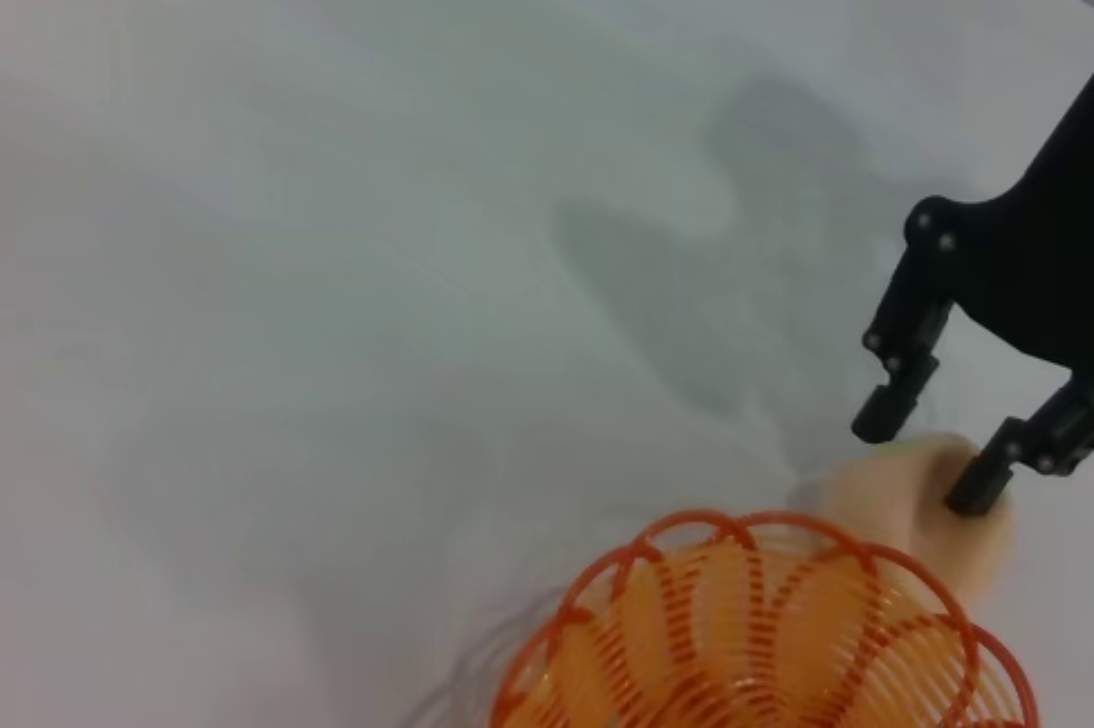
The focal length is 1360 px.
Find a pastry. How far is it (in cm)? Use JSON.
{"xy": [897, 493], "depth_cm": 43.2}
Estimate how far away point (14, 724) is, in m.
0.316
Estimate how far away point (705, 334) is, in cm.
49.0
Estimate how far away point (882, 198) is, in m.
0.591
